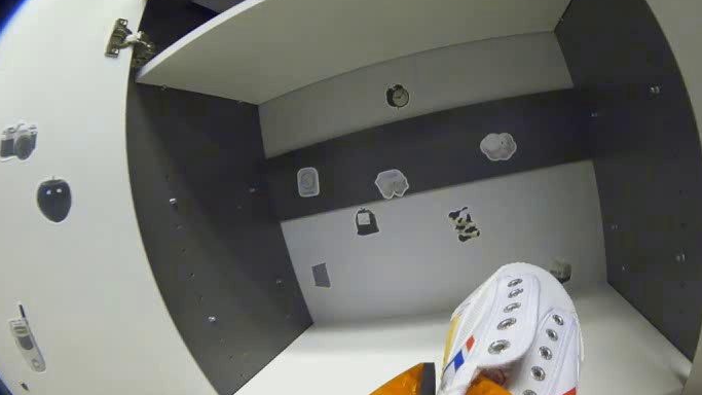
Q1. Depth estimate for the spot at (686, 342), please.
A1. Roughly 14.6 centimeters

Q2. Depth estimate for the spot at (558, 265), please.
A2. Roughly 40.5 centimeters

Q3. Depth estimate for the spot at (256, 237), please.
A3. Roughly 49.1 centimeters

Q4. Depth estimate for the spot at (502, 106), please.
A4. Roughly 42.1 centimeters

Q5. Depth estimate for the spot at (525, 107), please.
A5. Roughly 40.9 centimeters

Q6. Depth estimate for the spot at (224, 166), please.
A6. Roughly 45.7 centimeters

